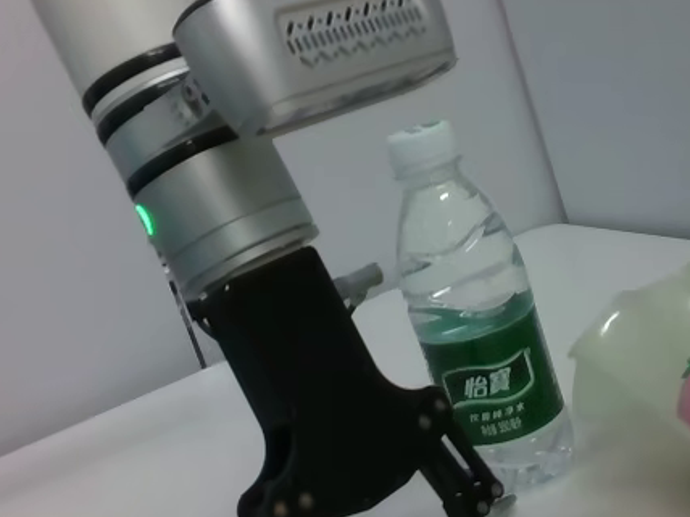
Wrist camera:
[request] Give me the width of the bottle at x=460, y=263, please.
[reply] Best guess: 2 in.
